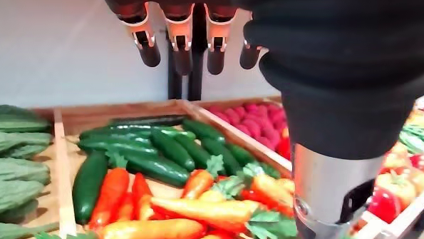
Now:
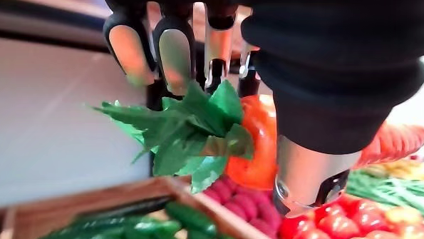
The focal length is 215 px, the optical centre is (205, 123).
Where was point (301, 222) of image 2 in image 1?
hidden
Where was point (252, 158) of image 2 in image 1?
hidden
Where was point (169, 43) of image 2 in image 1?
moved
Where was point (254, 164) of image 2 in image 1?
hidden
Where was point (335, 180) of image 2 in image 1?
on the gripper
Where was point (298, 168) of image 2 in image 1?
on the gripper
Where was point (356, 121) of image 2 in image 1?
on the gripper
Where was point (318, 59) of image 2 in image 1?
on the gripper
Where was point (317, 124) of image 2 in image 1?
on the gripper
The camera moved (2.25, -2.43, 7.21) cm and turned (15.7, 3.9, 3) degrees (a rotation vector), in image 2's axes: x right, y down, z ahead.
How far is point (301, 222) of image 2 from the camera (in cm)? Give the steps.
Match in image 1: hidden, so can't triangulate
Estimated depth: about 47.4 cm
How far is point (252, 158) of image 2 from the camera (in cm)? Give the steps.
Match in image 1: hidden, so can't triangulate
Estimated depth: about 11.1 cm
